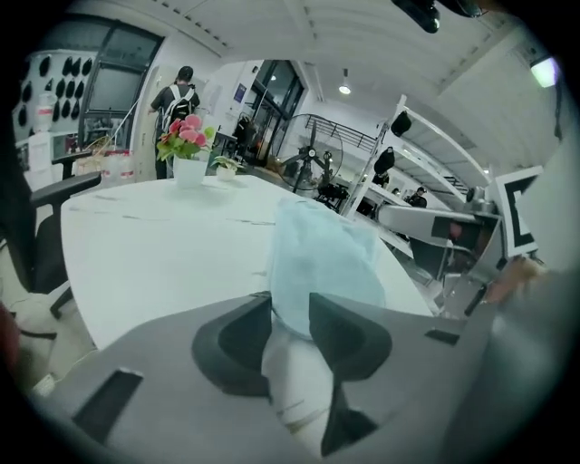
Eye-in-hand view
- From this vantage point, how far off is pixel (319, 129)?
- Around 121.1 centimetres
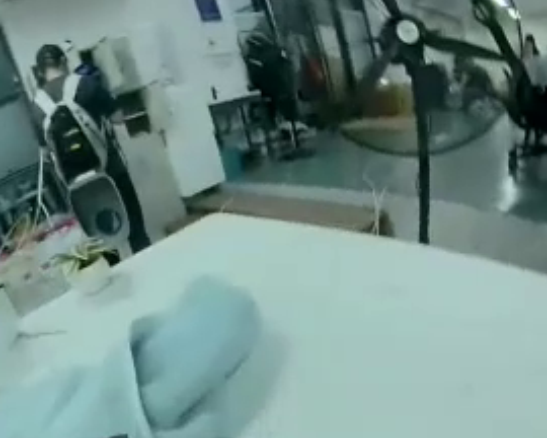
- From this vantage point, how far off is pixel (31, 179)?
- Around 242.5 centimetres
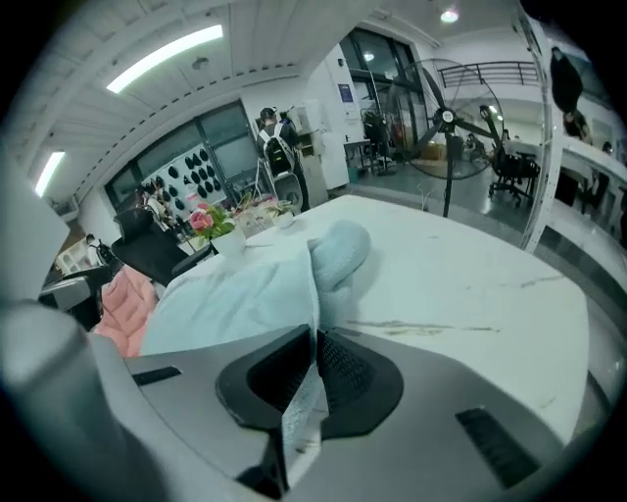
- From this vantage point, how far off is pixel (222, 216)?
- Around 31.0 centimetres
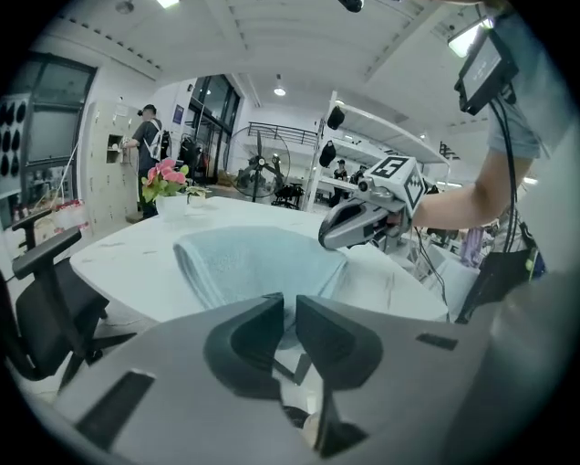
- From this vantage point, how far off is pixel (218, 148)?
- Around 467.3 centimetres
